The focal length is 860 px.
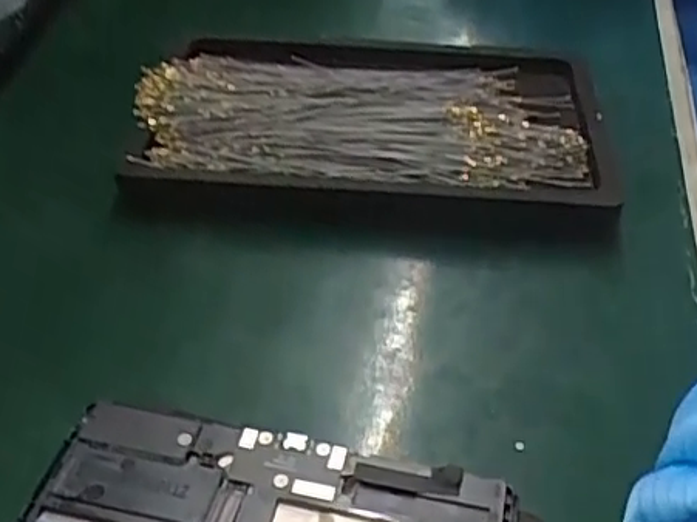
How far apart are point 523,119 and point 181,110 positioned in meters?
0.19

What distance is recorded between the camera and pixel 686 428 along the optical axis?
0.763ft

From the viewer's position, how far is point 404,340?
369 millimetres

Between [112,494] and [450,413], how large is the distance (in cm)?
13.3

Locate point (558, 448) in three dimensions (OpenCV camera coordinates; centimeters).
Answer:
(8.1, 7.2, 32.7)

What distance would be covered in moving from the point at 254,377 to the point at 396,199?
0.370ft

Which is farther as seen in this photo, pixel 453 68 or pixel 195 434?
pixel 453 68

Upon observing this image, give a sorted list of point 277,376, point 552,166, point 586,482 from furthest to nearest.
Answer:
point 552,166 > point 277,376 > point 586,482

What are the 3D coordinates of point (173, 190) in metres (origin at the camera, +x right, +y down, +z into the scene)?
(-0.084, -0.034, 0.418)

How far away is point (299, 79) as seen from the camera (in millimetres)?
502

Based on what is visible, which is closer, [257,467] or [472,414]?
[257,467]

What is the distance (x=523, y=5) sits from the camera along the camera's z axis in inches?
33.25

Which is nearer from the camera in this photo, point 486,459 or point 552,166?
point 486,459

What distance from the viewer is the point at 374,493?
27.9 centimetres

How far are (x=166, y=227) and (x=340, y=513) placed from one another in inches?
7.61

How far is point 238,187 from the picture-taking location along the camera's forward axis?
418 mm

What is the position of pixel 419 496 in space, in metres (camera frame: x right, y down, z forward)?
(0.023, 0.077, 0.279)

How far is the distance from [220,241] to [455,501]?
0.19 metres

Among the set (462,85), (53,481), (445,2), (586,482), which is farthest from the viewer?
(445,2)

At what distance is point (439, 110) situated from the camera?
47.9 cm

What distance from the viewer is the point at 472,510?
27.4cm

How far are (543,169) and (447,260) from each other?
78mm

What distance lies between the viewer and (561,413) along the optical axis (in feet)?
1.11
